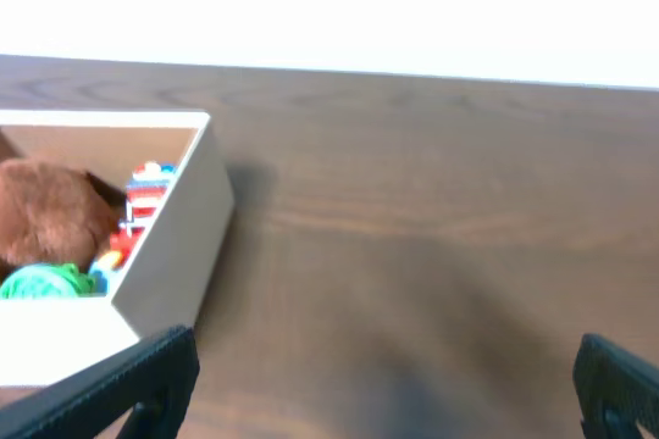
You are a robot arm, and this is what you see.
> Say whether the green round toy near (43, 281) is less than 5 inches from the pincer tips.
nope
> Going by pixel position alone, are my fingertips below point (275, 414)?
nope
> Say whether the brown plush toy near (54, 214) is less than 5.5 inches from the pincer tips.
nope
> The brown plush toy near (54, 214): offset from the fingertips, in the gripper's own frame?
9.2 inches left, 1.7 inches down, 7.2 inches forward
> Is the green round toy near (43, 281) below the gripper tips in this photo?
nope
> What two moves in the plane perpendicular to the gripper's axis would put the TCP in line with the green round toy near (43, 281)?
7.8 inches left, 2.3 inches down
